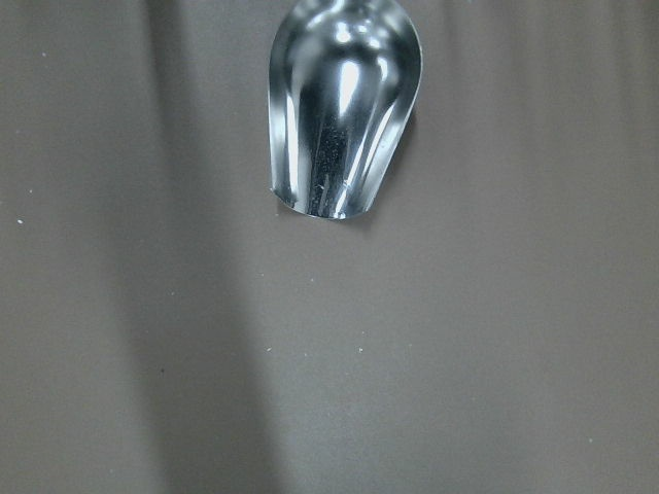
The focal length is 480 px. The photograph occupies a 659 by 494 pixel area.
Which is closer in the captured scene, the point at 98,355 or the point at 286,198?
the point at 286,198

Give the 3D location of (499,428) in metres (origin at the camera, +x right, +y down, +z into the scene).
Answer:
(0.127, 0.138, 0.358)

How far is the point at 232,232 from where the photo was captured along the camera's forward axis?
13.47 inches

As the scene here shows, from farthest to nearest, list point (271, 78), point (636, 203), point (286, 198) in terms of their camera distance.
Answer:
point (636, 203) > point (286, 198) > point (271, 78)

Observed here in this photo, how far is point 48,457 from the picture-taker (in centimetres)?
35.2

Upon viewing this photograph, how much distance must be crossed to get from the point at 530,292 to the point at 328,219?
158 mm

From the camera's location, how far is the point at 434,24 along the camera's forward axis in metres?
0.333

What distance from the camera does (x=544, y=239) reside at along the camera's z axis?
0.346m

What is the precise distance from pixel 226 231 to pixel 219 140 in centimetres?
6.4

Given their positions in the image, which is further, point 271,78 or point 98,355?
point 98,355

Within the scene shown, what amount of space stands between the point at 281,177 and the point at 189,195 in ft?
0.232

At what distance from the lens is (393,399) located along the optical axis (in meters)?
0.354

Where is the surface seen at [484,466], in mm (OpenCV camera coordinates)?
(116, 168, 360)

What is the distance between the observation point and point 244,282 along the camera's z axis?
1.132ft

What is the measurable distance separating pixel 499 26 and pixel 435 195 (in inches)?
4.95

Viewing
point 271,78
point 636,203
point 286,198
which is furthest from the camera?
point 636,203

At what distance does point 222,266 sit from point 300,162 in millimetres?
95

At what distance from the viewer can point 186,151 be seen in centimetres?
33.7

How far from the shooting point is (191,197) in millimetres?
339

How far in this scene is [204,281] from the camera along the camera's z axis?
34.5 centimetres

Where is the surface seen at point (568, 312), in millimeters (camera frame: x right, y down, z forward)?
(176, 49, 351)

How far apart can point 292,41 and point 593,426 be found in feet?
1.152
